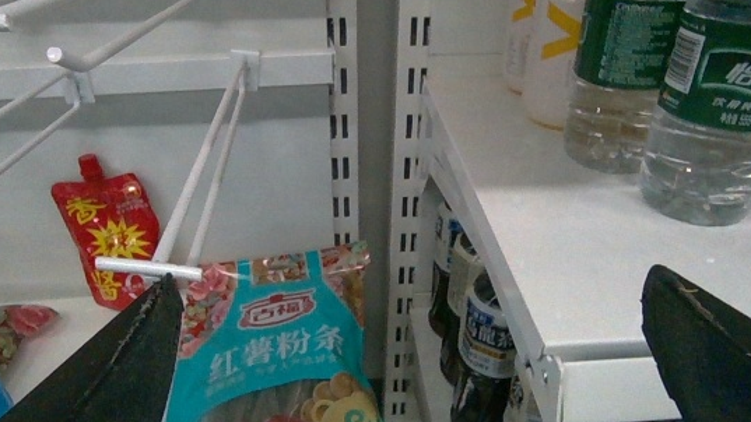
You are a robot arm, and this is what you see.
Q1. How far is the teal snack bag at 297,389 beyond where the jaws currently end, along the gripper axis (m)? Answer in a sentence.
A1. That'd be 0.231 m.

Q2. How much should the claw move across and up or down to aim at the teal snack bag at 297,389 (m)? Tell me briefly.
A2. Approximately 0.060 m left and 0.310 m down.

